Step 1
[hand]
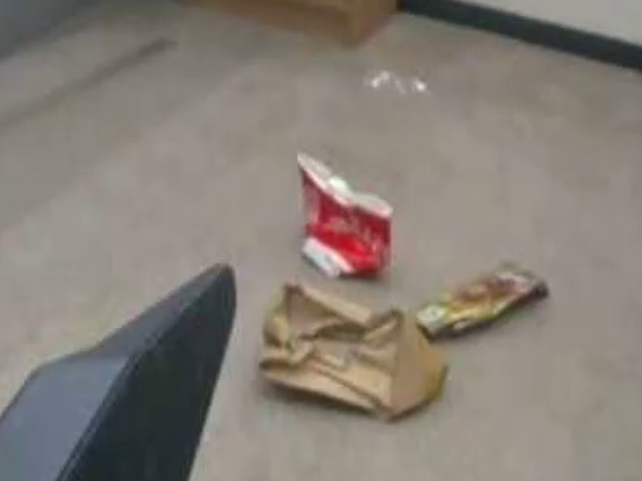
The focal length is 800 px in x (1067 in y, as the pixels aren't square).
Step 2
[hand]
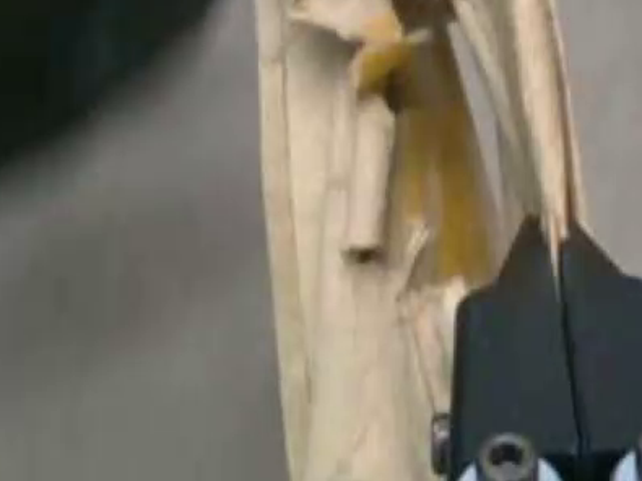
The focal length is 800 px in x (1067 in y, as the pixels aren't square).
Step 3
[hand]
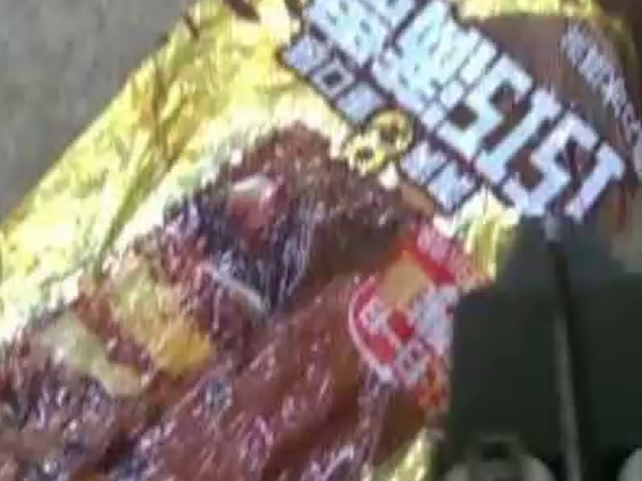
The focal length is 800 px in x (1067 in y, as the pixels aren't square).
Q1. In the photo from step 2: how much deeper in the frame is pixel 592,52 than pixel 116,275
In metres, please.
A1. about 0.14 metres

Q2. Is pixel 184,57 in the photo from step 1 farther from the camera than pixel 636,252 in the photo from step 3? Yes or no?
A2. yes

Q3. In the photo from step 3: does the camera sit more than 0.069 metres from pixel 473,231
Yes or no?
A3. yes

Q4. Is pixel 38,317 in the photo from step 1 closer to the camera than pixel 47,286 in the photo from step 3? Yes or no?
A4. no

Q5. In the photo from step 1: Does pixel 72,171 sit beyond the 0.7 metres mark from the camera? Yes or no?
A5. yes

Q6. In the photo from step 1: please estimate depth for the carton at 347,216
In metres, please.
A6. about 0.98 metres

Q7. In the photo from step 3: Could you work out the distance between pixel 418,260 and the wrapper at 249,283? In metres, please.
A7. about 0.03 metres

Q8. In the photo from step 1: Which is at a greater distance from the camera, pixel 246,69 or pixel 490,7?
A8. pixel 490,7

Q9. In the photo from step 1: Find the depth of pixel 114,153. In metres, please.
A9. about 1.20 metres

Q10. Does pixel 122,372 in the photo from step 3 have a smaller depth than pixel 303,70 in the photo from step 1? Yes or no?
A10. yes

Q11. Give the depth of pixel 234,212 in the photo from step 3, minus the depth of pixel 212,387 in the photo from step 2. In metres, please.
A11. -0.32 metres

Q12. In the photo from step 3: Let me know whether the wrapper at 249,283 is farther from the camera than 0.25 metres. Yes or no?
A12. no

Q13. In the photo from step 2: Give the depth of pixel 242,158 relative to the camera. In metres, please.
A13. about 0.58 metres

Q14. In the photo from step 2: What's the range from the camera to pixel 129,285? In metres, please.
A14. about 0.51 metres

